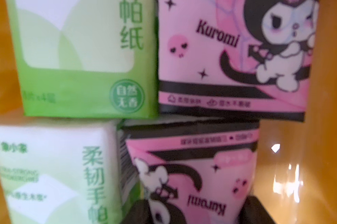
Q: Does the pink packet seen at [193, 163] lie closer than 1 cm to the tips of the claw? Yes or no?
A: no
